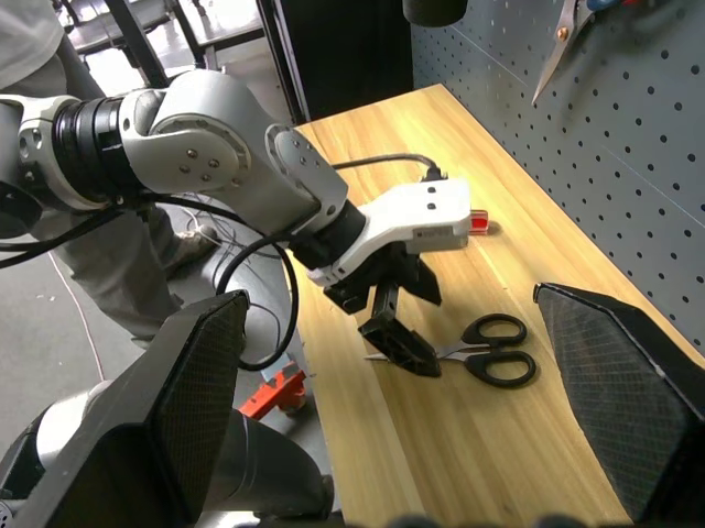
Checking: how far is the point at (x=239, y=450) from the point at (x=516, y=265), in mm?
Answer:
~310 mm
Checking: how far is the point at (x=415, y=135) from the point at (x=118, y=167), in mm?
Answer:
~399 mm
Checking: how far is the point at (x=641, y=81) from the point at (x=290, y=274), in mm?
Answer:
~275 mm
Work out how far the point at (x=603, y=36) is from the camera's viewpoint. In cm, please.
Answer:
~30.4 cm
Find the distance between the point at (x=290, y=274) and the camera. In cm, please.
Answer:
~33.0 cm
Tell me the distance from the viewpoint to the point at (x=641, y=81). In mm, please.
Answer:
~285 mm
